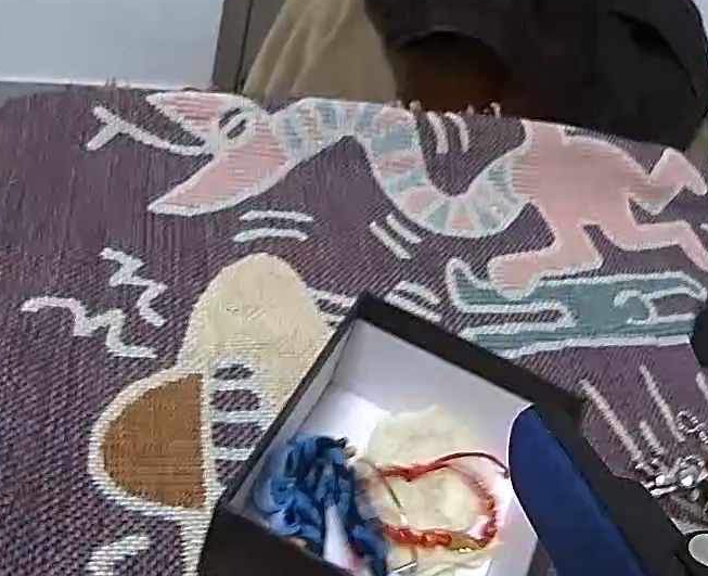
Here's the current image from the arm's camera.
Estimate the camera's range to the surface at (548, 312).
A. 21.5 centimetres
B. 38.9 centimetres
B
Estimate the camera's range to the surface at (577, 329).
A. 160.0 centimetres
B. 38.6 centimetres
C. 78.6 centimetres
B
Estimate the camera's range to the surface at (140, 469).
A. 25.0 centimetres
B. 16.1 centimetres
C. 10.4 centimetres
A
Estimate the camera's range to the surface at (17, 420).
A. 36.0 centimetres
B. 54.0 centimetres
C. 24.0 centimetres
C
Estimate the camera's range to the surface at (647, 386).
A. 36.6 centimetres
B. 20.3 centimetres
A
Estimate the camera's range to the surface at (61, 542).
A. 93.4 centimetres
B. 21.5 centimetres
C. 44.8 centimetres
B
